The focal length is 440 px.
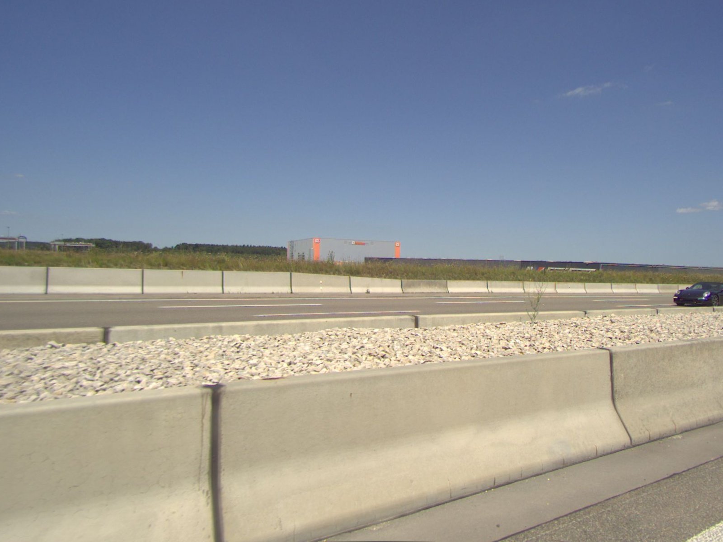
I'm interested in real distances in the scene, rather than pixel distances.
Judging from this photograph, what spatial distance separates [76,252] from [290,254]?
36.4ft

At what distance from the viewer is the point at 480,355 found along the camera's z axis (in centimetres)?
401

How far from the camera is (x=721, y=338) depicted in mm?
5079

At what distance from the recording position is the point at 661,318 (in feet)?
23.8

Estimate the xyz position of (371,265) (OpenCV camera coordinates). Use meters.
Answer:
(0.73, -0.37, 30.25)

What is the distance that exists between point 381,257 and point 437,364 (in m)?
27.9

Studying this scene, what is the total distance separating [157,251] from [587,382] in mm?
25062

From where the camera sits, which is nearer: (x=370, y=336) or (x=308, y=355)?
(x=308, y=355)

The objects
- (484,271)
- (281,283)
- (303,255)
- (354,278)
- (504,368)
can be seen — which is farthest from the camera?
(484,271)

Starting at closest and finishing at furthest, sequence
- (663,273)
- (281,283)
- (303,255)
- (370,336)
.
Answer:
1. (370,336)
2. (281,283)
3. (303,255)
4. (663,273)

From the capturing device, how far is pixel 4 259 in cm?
2114

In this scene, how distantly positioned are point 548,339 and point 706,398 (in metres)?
1.81

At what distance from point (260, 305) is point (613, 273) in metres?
39.3

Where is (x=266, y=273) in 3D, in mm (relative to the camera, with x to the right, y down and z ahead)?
(-4956, 144, 23645)

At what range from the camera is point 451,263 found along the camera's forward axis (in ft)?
111

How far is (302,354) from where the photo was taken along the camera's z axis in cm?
383

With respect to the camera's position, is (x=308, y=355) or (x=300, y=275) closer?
(x=308, y=355)

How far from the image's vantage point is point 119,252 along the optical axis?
78.2 ft

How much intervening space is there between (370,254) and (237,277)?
36.5 ft

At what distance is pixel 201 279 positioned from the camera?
871 inches

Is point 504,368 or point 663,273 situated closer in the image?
point 504,368

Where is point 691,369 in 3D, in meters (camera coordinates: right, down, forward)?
(3.66, 1.05, 4.75)

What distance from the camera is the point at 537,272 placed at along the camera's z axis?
1480 inches
